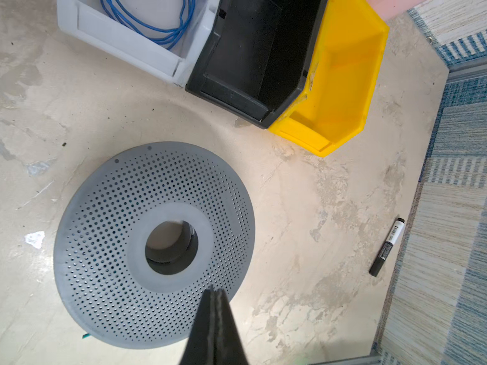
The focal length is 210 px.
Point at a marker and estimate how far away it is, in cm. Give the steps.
Pixel: (398, 226)
Endpoints: (372, 275), (402, 219)
Size in pixels = sqrt((402 - 372)**2 + (275 - 219)**2) = 64 px
Physical size ~ 14.6 cm
Distance from the camera = focal length * physical size / size in pixels = 210 * 14.6 / 64 = 47.9 cm
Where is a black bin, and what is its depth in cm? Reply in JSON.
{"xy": [251, 68], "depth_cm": 29.9}
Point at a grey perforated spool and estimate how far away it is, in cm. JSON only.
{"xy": [161, 182], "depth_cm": 20.2}
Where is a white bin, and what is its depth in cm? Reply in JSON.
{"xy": [84, 21], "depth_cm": 18.6}
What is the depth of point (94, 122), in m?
0.23
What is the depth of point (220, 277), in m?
0.24
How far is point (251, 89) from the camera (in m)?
0.30
